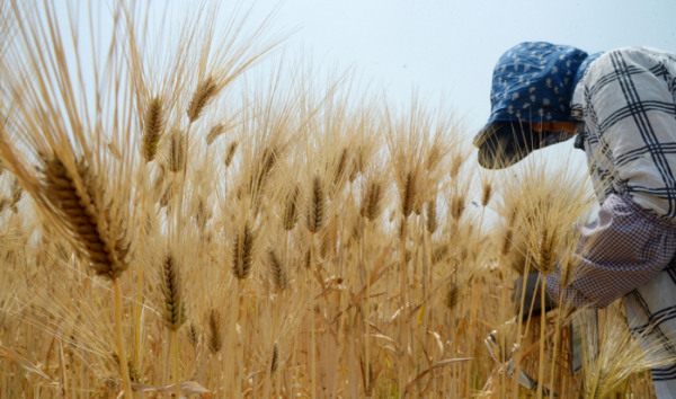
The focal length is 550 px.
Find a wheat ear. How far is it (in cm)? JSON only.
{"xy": [152, 129], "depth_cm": 51.6}
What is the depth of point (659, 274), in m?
0.733
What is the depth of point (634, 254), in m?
0.701
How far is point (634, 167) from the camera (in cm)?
68.8
